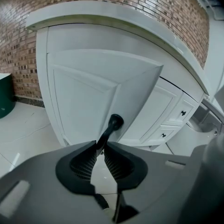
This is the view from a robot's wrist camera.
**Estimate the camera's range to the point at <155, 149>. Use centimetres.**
That's 70.2 centimetres.

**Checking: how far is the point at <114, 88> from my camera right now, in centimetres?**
22.1 centimetres or so.

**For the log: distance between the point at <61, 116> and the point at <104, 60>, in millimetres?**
Around 304 millimetres, point to point.

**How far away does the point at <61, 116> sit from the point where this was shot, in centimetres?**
Roughly 28.4 centimetres from the viewpoint.

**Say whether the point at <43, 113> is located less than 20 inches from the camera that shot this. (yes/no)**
No.

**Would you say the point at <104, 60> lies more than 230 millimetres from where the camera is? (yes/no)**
No.

